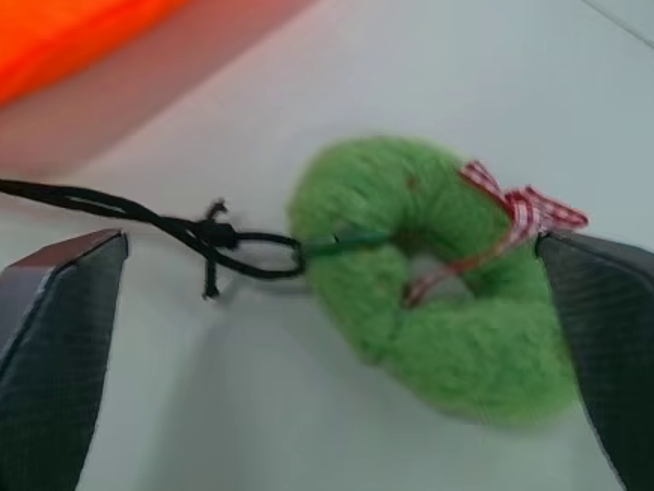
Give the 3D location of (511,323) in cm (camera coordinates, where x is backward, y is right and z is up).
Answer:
(-12.8, 3.8, -1.6)

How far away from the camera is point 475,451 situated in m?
0.123

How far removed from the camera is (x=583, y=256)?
90 mm

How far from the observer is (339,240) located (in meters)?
0.133

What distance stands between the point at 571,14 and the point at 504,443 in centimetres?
19.2

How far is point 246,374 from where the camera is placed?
0.125 meters

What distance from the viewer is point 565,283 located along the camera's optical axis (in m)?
0.096

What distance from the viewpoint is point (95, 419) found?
0.081 m

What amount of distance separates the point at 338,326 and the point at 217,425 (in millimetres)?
34

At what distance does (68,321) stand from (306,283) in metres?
0.074

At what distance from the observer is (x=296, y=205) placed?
5.55 inches

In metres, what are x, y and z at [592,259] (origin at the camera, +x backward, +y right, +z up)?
(-0.088, 0.037, -0.002)

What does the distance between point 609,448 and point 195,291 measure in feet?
0.275

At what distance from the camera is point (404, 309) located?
13.4cm

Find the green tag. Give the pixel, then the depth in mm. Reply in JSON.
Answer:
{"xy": [433, 276], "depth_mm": 146}
